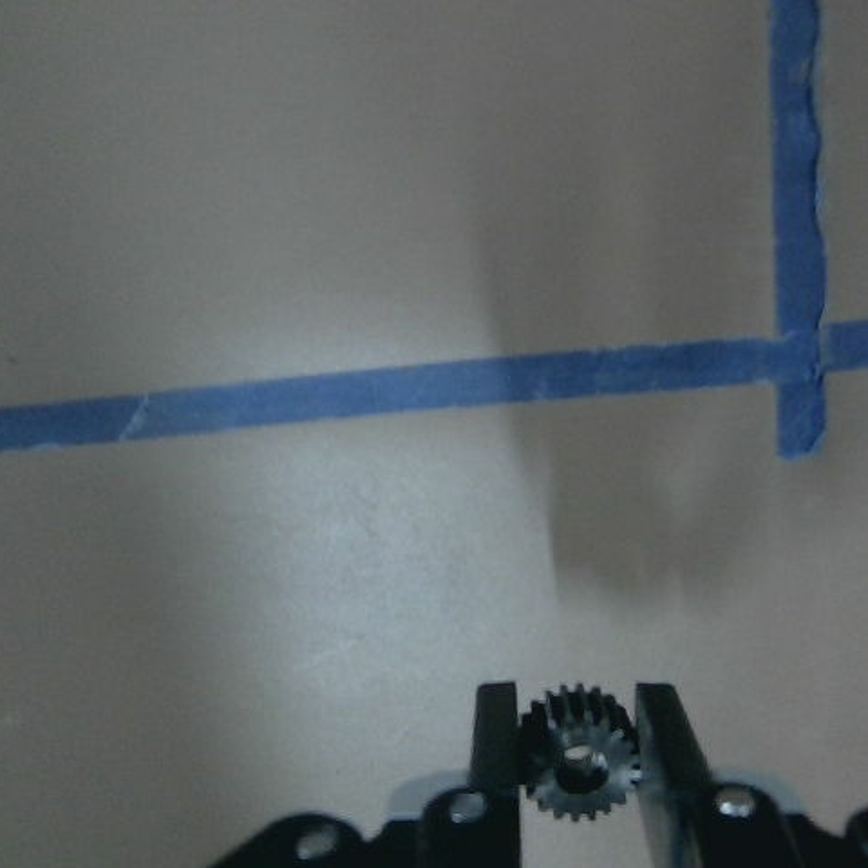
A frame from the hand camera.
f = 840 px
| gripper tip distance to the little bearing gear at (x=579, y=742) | 0.9 inches |
